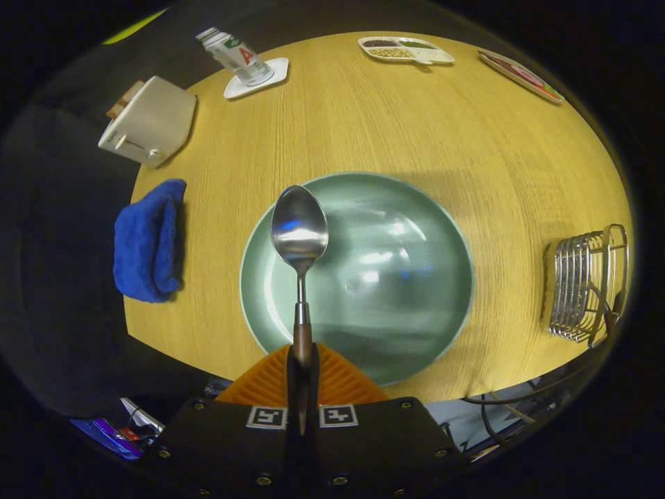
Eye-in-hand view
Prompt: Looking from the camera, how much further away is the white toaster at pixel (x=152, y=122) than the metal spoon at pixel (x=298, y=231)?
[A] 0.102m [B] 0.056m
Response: [B] 0.056m

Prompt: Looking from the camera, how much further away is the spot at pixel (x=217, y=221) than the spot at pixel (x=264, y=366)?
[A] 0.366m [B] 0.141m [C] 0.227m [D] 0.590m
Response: [B] 0.141m

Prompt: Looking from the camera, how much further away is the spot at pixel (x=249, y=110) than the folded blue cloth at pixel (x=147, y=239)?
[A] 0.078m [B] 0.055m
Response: [A] 0.078m

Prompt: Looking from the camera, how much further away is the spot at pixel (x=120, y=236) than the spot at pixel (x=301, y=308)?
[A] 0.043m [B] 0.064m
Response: [B] 0.064m

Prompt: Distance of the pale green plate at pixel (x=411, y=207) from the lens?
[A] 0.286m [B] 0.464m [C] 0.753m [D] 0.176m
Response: [D] 0.176m

